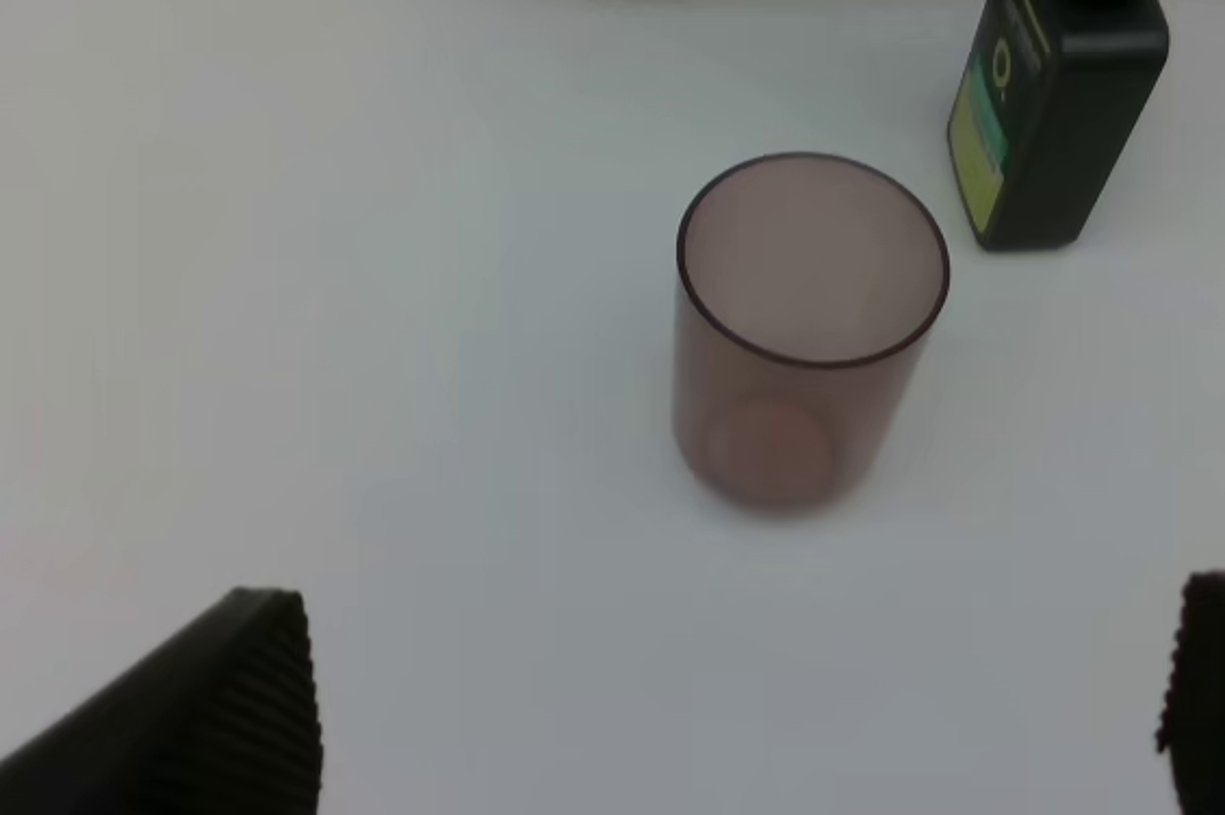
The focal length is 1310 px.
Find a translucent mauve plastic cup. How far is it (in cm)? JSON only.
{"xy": [811, 256], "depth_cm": 37.7}
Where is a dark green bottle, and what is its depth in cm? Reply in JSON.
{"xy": [1072, 44], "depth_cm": 38.8}
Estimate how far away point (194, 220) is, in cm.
46.2
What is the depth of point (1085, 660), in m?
0.38
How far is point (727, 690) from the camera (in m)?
0.37
